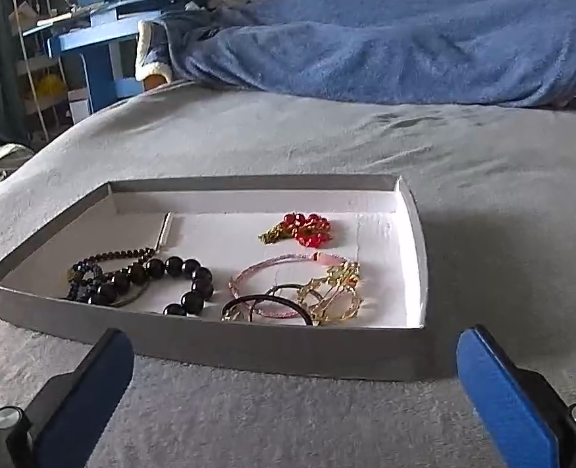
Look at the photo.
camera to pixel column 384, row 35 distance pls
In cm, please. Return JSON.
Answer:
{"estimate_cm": 89.4}
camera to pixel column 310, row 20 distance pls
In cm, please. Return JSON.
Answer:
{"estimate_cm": 110.3}
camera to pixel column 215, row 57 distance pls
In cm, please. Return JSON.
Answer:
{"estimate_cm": 99.8}
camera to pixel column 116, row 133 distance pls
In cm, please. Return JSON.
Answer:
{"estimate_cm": 67.9}
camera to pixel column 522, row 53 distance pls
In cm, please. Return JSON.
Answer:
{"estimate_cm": 75.8}
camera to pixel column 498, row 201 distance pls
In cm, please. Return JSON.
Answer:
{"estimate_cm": 36.4}
